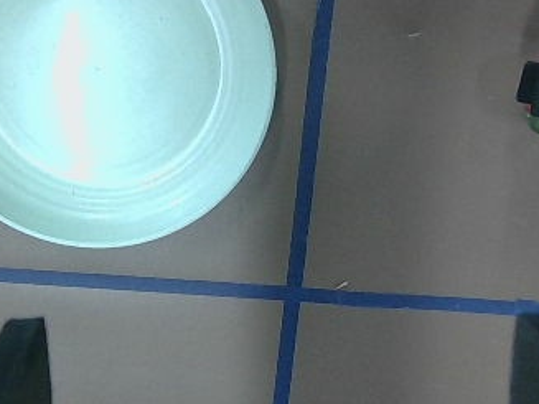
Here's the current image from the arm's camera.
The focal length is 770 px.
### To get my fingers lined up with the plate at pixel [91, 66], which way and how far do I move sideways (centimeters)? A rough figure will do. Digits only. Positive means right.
-9

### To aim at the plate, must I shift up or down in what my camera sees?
up

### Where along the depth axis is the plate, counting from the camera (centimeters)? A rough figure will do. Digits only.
43

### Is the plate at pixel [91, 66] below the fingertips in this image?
no

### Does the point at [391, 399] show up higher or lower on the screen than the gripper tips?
lower

